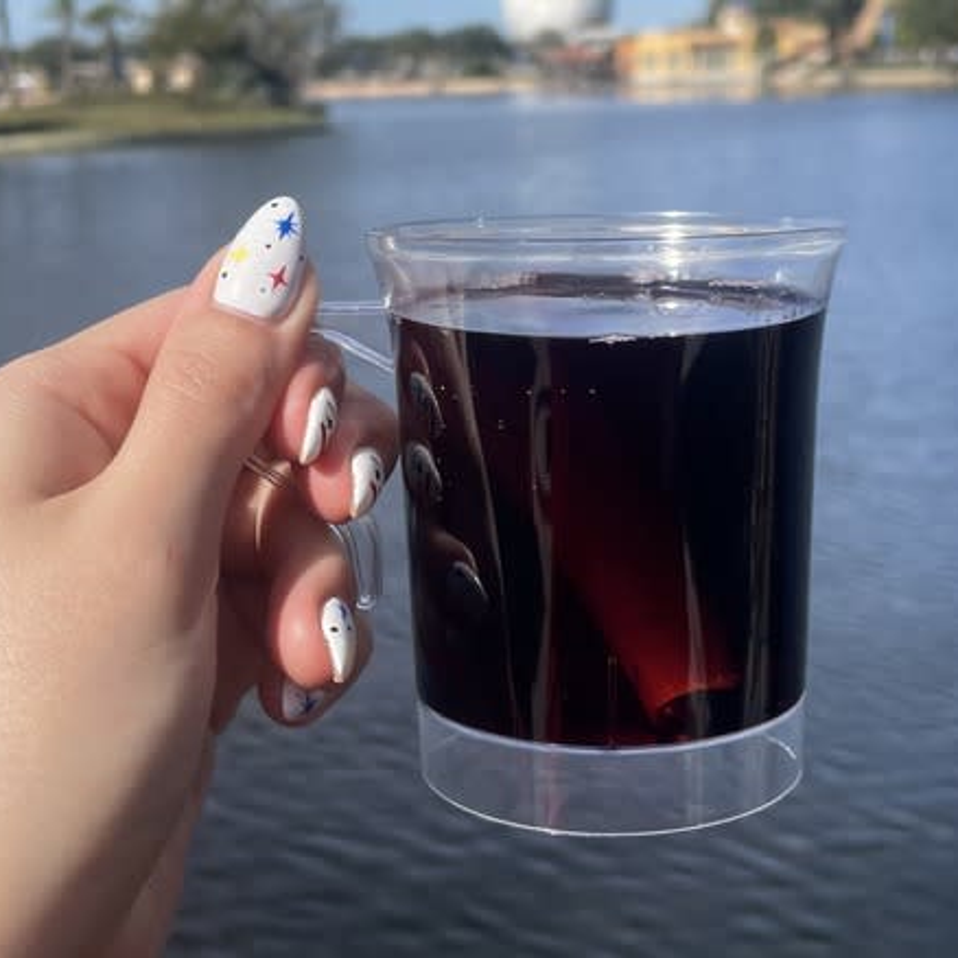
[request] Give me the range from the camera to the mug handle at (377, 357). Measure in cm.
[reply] The camera is separated from the mug handle at (377, 357) by 42.1 cm.
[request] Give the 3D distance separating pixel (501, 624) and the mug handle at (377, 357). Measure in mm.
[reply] Going straight from pixel (501, 624) to the mug handle at (377, 357) covers 48 mm.
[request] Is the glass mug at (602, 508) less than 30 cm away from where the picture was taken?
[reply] no
